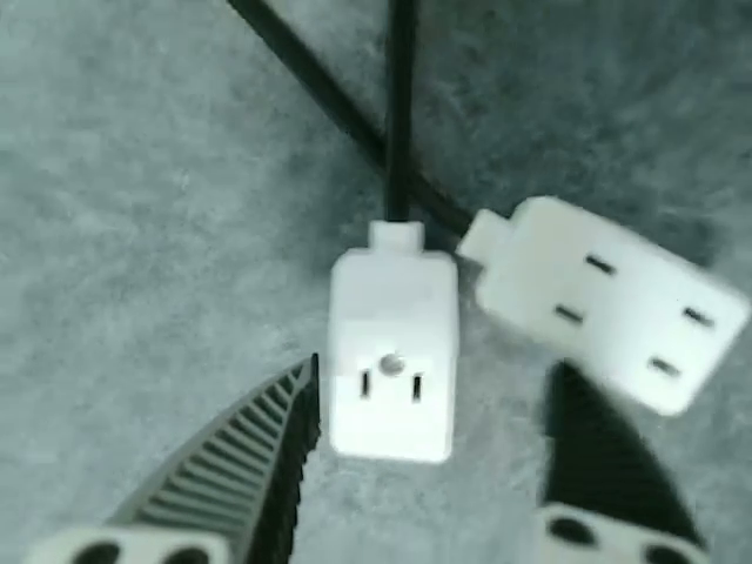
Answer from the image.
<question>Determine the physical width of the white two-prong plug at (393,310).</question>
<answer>3.0 cm.</answer>
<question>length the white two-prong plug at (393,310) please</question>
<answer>5.7 cm.</answer>
